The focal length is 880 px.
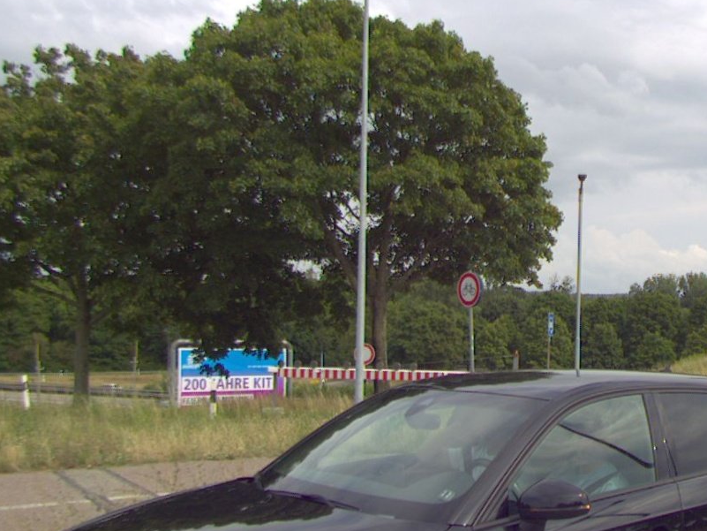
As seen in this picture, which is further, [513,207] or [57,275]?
[57,275]

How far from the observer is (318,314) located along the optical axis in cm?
3283

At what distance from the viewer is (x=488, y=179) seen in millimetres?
25653

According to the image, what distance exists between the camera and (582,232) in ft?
80.5

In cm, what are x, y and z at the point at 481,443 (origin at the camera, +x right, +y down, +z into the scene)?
(68, 91, 460)

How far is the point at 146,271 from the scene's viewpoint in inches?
1160

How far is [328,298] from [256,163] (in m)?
9.21

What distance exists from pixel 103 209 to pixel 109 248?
510cm

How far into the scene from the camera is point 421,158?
2450cm

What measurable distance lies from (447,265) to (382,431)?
31.0m

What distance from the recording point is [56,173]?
1167 inches

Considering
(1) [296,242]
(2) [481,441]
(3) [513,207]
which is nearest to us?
(2) [481,441]

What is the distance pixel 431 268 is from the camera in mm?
34837

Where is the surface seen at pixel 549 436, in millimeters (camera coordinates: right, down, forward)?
(1008, 848, 4379)

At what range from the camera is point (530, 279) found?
93.4 feet

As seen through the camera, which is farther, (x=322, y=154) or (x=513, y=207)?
(x=322, y=154)

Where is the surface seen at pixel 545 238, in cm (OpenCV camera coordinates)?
(640, -89, 2869)

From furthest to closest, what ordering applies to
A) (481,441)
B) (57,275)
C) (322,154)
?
(57,275) → (322,154) → (481,441)

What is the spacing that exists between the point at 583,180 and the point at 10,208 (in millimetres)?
19991

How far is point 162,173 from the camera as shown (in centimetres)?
2788

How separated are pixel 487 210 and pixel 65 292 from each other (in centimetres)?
1786

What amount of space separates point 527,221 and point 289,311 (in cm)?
1031
